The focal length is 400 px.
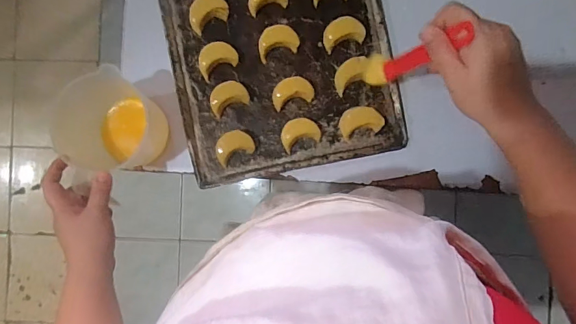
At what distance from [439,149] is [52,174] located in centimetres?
53.6

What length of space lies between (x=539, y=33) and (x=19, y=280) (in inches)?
66.49

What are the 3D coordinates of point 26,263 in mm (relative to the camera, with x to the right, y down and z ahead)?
(-942, 367, 1455)

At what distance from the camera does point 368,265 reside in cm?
24.0

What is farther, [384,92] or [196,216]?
[196,216]

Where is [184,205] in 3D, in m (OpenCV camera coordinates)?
(-0.357, 0.152, 1.397)

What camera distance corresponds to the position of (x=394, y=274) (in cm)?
22.5

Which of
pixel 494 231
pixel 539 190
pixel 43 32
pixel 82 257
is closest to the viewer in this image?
pixel 539 190

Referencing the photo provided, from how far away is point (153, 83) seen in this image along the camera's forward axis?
24.53 inches

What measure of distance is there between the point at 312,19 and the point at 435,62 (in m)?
0.29

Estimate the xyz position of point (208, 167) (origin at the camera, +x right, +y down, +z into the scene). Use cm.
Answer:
(-12.3, 0.9, 62.3)

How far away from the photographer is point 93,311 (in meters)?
0.44

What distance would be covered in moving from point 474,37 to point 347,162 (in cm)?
29.0

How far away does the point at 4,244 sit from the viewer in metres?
1.42

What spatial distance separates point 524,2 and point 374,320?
0.62 m

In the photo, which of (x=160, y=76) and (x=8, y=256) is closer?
(x=160, y=76)

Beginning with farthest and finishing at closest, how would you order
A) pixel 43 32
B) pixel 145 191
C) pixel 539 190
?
pixel 43 32, pixel 145 191, pixel 539 190

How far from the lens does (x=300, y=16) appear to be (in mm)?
634

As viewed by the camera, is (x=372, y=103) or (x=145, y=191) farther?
(x=145, y=191)

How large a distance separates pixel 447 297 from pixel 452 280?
0.01m

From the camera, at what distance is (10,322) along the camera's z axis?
1436 mm

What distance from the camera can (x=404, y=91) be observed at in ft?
2.04

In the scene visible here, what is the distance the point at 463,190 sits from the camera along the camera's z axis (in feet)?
2.04
